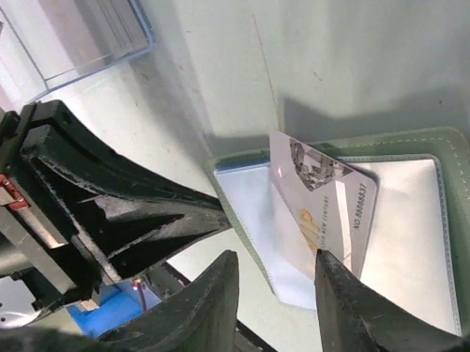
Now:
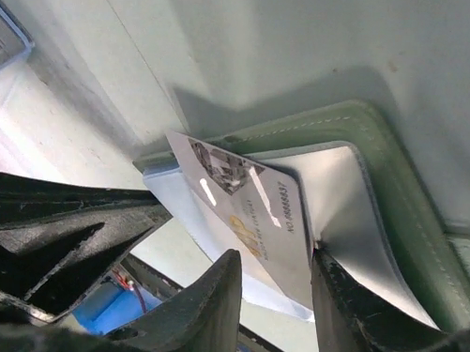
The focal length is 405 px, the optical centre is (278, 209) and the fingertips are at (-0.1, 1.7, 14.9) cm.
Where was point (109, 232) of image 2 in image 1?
[184, 224]
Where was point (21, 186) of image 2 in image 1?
[133, 169]
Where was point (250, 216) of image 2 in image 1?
[321, 211]
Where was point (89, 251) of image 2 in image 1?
[164, 234]
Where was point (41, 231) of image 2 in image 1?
[138, 207]
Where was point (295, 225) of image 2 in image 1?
[362, 223]
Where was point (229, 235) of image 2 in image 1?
[292, 228]
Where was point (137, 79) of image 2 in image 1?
[250, 85]
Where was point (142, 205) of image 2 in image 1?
[216, 209]
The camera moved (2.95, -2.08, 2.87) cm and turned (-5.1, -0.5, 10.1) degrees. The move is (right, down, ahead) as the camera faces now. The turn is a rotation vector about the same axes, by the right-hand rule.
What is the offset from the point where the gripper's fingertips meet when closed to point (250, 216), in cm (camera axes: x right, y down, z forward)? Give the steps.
Match in image 1: (321, 211)
Lens distortion: small
Without the rotation = (321, 211) rotated by (5.1, 0.5, -10.1) degrees = (321, 167)
Disparity in x = 321 - 250 = 71 px
Pixels from centre = 321 - 278 = 43 px
Depth = (focal length * move right - pixels from centre * move ahead) / disparity = (405 * 2.95 - 43 * 2.87) / 71 = (1194.75 - 123.41) / 71 = 1071.34 / 71 = 15.1 cm
Right of the camera = (x - centre x) * depth / focal length = (250 - 278) * 15.1 / 405 = -1.0 cm
Down from the camera = (y - centre y) * depth / focal length = (216 - 209) * 15.1 / 405 = 0.3 cm
Offset = (right, down, depth) - fingertips = (-1.0, 0.3, 15.1) - (-0.1, 1.7, 14.9) = (-0.9, -1.4, 0.2) cm
Between the fingers? maybe
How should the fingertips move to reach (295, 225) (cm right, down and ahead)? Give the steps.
Match in image 1: (362, 223)
Lens distortion: small
Without the rotation = (362, 223) rotated by (5.1, 0.5, -10.1) degrees = (364, 172)
Disparity in x = 364 - 295 = 69 px
Pixels from centre = 364 - 278 = 86 px
Depth = (focal length * move right - pixels from centre * move ahead) / disparity = (405 * 2.95 - 86 * 2.87) / 69 = (1194.75 - 246.82) / 69 = 947.93 / 69 = 13.7 cm
Right of the camera = (x - centre x) * depth / focal length = (295 - 278) * 13.7 / 405 = 0.6 cm
Down from the camera = (y - centre y) * depth / focal length = (225 - 209) * 13.7 / 405 = 0.5 cm
Offset = (right, down, depth) - fingertips = (0.6, 0.5, 13.7) - (-0.1, 1.7, 14.9) = (0.7, -1.2, -1.2) cm
Between the fingers? maybe
